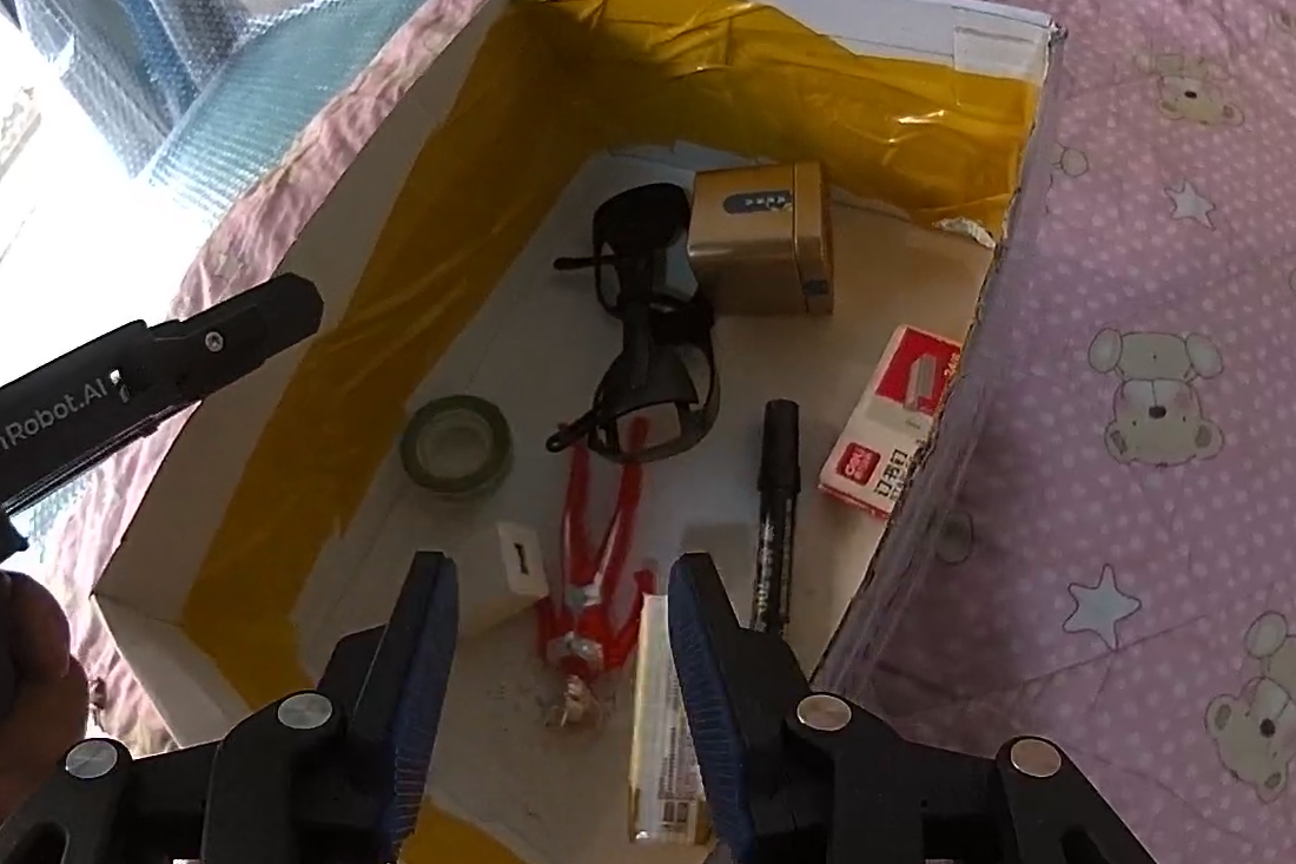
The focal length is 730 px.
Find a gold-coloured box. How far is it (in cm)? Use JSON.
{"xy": [762, 239], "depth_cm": 25.6}
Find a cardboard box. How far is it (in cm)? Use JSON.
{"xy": [354, 265], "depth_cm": 28.0}
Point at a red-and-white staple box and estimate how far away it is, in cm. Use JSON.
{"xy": [896, 430], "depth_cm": 23.4}
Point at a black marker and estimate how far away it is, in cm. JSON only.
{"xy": [774, 513], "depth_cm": 24.4}
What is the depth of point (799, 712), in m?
0.08
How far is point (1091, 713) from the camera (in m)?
0.17
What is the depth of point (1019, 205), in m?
0.14
